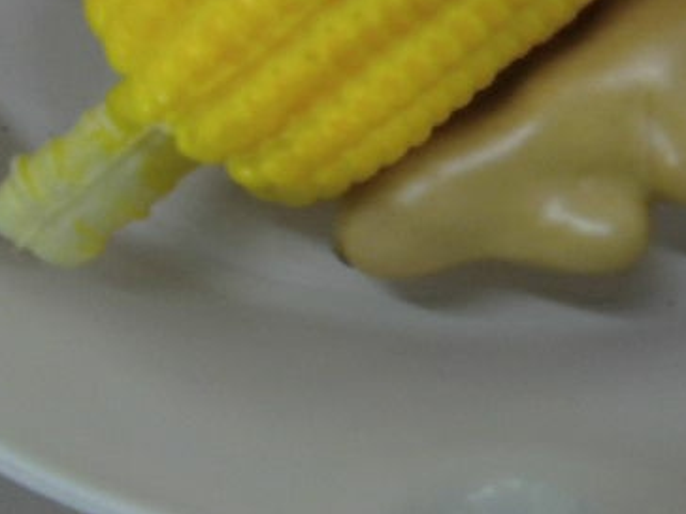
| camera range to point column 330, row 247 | 16.3 centimetres |
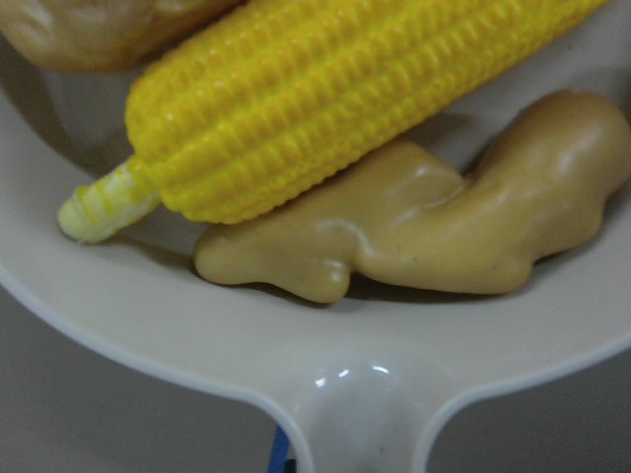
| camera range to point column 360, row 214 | 13.5 centimetres |
